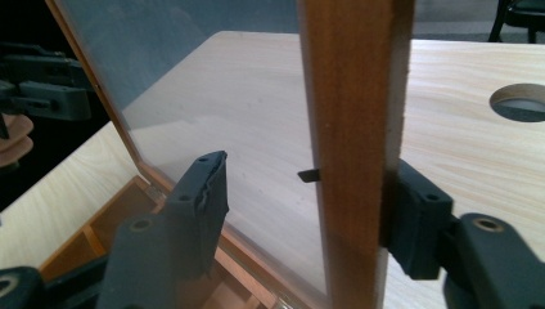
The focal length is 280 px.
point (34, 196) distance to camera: 0.445 metres
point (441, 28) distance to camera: 1.466 metres
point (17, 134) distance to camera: 0.239 metres
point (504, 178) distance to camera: 0.208 metres
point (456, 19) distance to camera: 1.468 metres
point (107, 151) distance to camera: 0.453 metres
